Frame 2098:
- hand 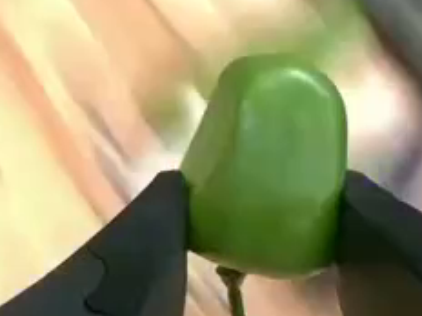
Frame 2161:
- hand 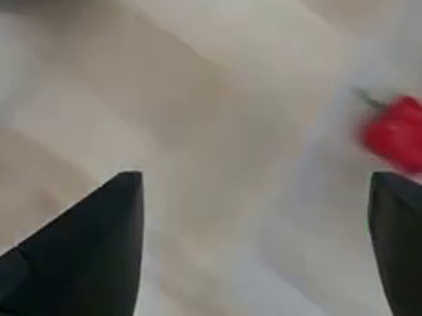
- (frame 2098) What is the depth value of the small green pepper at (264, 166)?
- 3.7 inches
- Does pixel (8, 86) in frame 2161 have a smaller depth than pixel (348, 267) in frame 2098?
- no
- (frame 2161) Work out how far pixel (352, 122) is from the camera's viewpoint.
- 9.9 inches
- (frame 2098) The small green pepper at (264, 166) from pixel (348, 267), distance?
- 0.9 inches
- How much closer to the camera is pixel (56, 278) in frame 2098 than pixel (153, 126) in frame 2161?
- 7.5 inches
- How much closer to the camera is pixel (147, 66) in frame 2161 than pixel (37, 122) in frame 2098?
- 2.8 inches
